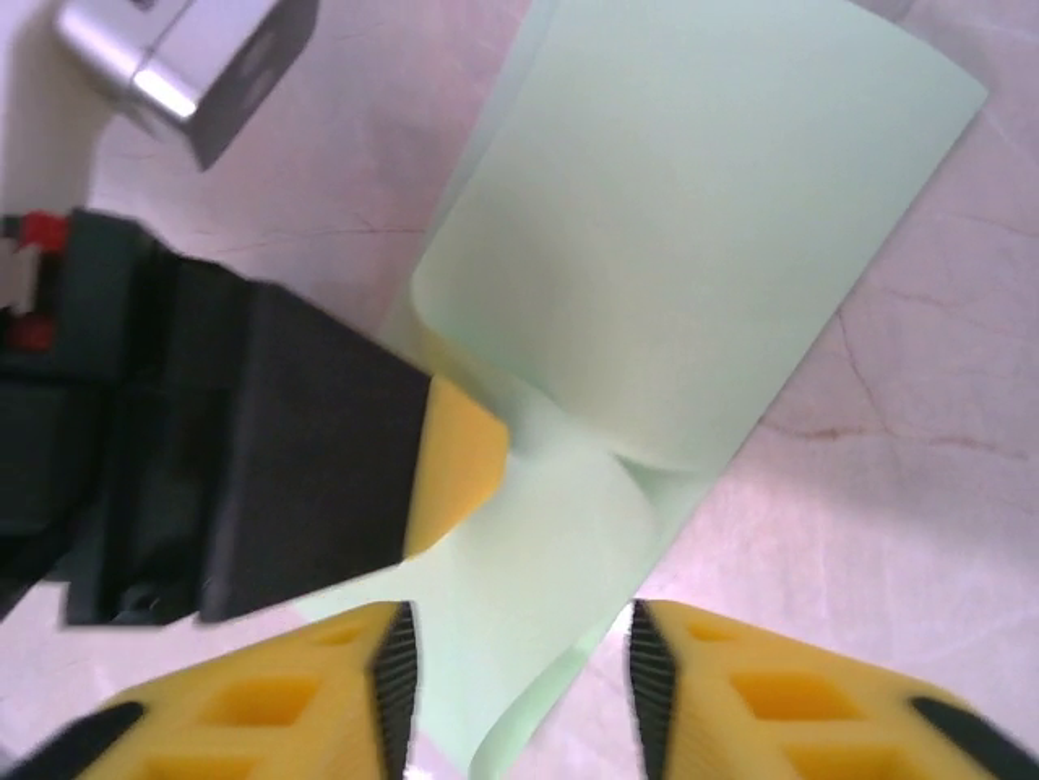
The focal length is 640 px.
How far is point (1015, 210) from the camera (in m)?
0.117
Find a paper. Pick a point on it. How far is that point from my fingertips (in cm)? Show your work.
Where the fingertips would meet: at (522, 633), depth ≈ 9.3 cm
Paper: at (684, 177), depth ≈ 14.1 cm
Forward = object depth − fingertip depth = 14.1 − 9.3 = 4.8 cm
Right of the fingertips ≈ 3.7 cm
Down from the fingertips ≈ -8.3 cm
Distance = √(forward² + right² + down²) = √(4.8² + 3.7² + (-8.3)²) = 10.3 cm
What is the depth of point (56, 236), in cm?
9.1
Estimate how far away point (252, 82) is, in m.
0.124
